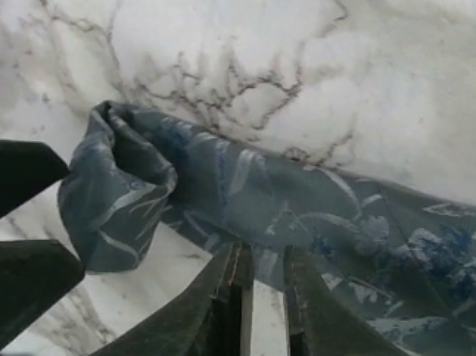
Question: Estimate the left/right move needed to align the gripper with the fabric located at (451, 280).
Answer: right by 4.8 centimeters

